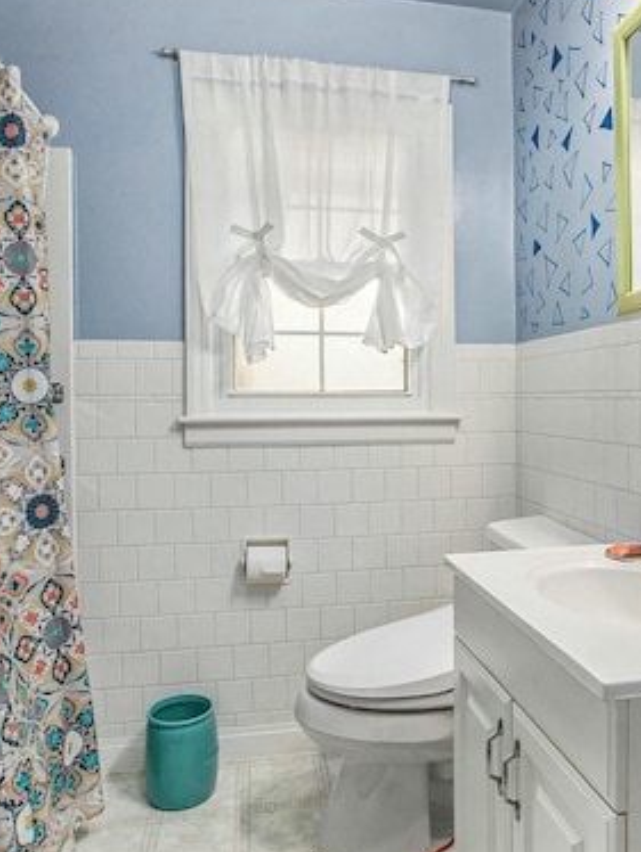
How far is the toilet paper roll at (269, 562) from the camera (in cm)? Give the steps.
Edges: (242, 562), (291, 562)
Physical size ~ 14.7 cm
Size in pixels = 291 - 242 = 49 px
Focal length ~ 720 px
Distance from the camera = focal length * physical size / size in pixels = 720 * 14.7 / 49 = 216.0 cm
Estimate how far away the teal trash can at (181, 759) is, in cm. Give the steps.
Edges: (182, 693), (182, 810)
Physical size ~ 32.2 cm
Size in pixels = 810 - 693 = 117 px
Distance from the camera = focal length * physical size / size in pixels = 720 * 32.2 / 117 = 198.2 cm
